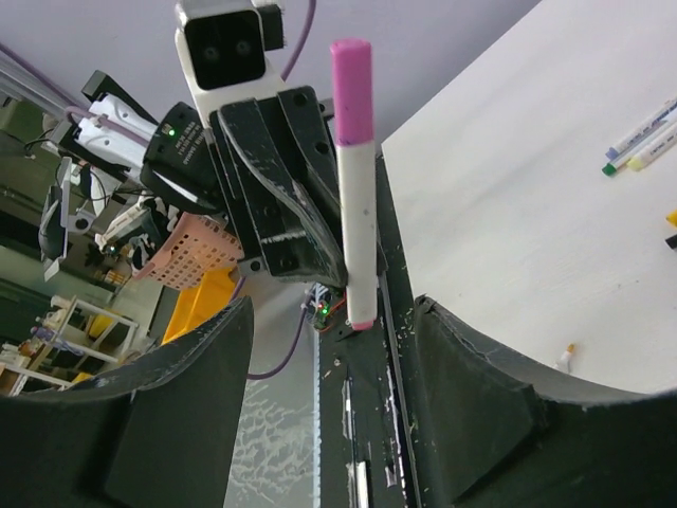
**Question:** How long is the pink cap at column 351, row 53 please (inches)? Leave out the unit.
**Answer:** 1.2

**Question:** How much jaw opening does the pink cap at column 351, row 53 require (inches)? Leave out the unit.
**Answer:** 0.5

